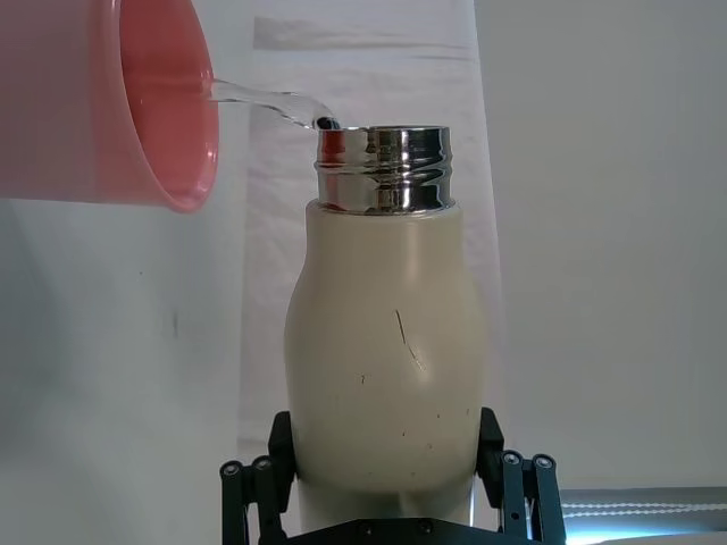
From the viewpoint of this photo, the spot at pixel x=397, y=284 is 12.5 cm away.
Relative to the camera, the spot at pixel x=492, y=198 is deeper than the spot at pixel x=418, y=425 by 44.5 cm.
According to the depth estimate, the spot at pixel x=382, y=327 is 12.7 cm from the camera.
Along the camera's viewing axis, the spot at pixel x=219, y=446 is 39.6 cm out.
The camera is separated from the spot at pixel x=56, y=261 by 19.3 cm.
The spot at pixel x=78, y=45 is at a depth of 9.4 cm.
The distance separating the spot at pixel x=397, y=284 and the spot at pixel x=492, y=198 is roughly 49.4 cm.
